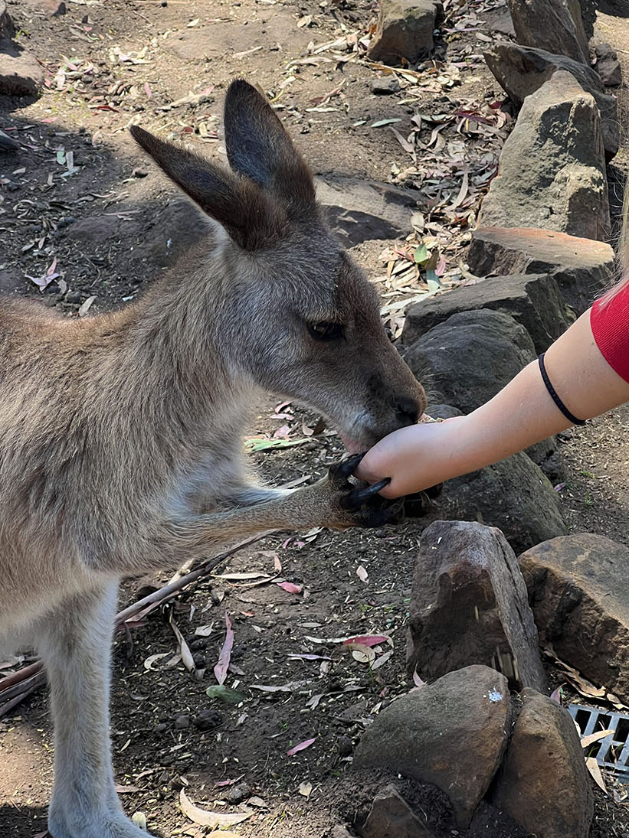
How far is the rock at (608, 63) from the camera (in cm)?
578.9
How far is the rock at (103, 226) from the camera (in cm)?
472.7
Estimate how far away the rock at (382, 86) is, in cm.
562.9
